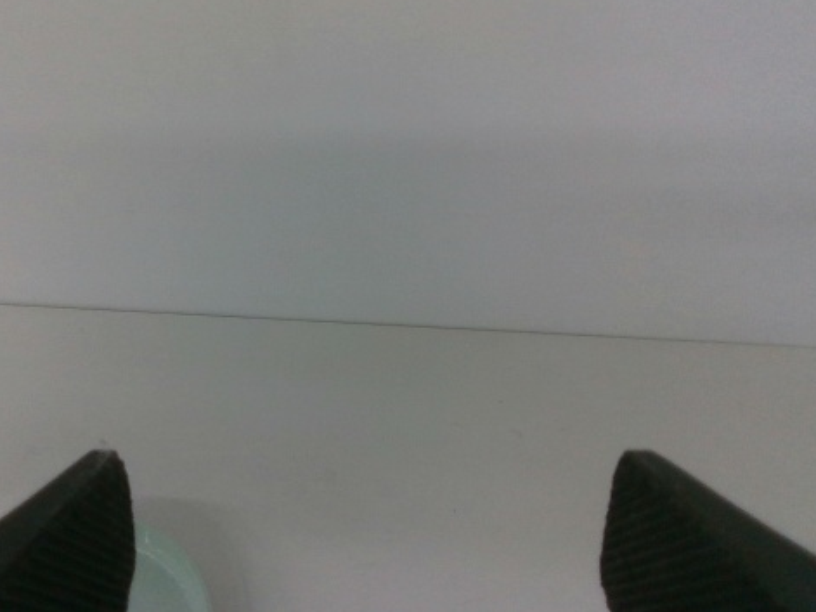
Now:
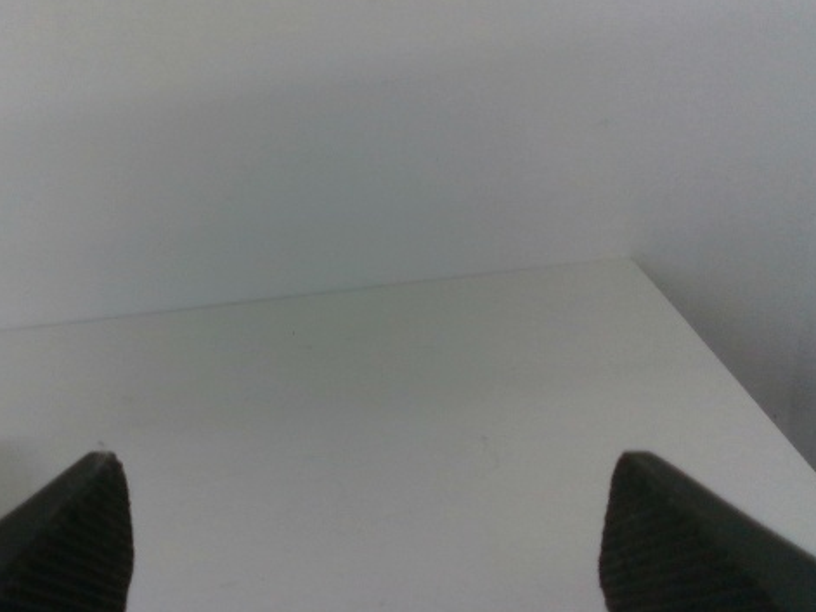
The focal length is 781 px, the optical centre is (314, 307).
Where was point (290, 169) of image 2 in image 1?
[527, 219]
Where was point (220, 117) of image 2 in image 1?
[457, 162]
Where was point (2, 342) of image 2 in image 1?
[196, 334]
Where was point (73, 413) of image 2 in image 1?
[280, 478]
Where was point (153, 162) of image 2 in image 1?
[371, 196]
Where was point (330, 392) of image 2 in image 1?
[546, 514]
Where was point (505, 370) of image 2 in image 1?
hidden
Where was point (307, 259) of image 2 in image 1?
[525, 299]
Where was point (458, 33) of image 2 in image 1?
[785, 108]
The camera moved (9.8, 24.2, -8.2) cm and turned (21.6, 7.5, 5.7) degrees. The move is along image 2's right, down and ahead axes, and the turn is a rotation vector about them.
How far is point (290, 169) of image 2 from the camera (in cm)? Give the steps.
In image 1: (527, 219)
Lens distortion: small
Without the rotation = (527, 219) rotated by (-21.6, -7.5, -5.7) degrees = (428, 501)
Shift in y = 501 − 169 = 332 px
Pixels from centre = 501 − 307 = 194 px
Depth = (focal length × move down − pixels from centre × move ahead) / shift = (781 × 24.2 − 194 × (-8.2)) / 332 = (18900.2 − (-1590.8)) / 332 = 20491 / 332 = 61.7 cm
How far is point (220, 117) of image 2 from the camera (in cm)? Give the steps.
In image 1: (457, 162)
Lens distortion: small
Without the rotation = (457, 162) rotated by (-21.6, -7.5, -5.7) degrees = (352, 452)
Shift in y = 452 − 117 = 335 px
Pixels from centre = 452 − 307 = 145 px
Depth = (focal length × move down − pixels from centre × move ahead) / shift = (781 × 24.2 − 145 × (-8.2)) / 335 = (18900.2 − (-1189)) / 335 = 20089.2 / 335 = 60.0 cm
